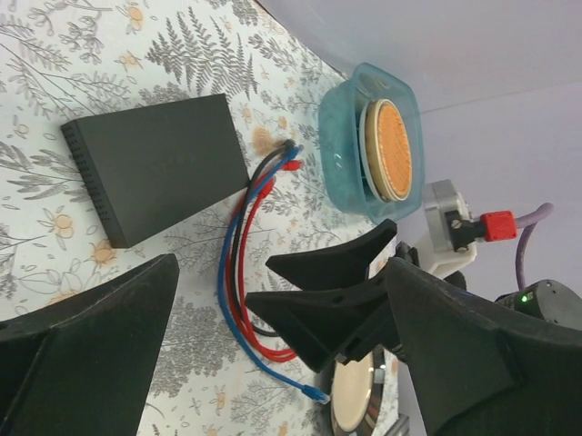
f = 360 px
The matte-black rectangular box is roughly 9.8 centimetres across.
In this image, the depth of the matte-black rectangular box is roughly 29.4 centimetres.
